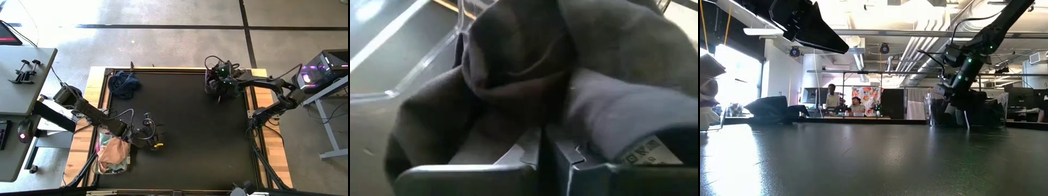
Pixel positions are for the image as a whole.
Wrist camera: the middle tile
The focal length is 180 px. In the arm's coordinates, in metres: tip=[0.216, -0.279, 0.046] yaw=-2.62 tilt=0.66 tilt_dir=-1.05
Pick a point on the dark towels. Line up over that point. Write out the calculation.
Dark towels: at (512, 70)
Spot straight below the gripper: (538, 136)
Offset right in the picture ~ -0.020 m
Offset up in the picture ~ 0.033 m
Picture right, in the arm's axes = (cos(yaw), sin(yaw)) = (cos(-2.62), sin(-2.62)) = (-0.867, -0.498)
Picture up, in the arm's axes = (-sin(yaw), cos(yaw)) = (0.498, -0.867)
Move = offset right * picture right + offset up * picture up = -0.020 * (-0.867, -0.498) + 0.033 * (0.498, -0.867) = (0.034, -0.019) m
New position = tip + move = (0.216, -0.279) + (0.034, -0.019) = (0.250, -0.298) m
Length of the move = sqrt(0.034**2 + (-0.019)**2) = 0.039 m
Already lined up (within 0.02 m)? 0.039 >= 0.02, so no
